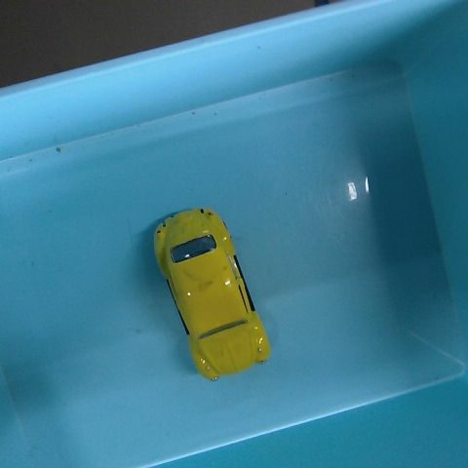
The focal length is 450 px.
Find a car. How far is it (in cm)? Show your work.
Position in the image: (195, 251)
Edges: (180, 213), (238, 371)
Apparent size = √((238 − 180)² + (371 − 213)²) = 168 px
Physical size ≈ 10.4 cm
Distance = focal length × physical size / apparent size = 450 × 10.4 / 168 = 27.9 cm
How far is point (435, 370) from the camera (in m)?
0.32
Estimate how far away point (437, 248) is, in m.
0.31
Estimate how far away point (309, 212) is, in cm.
30.3
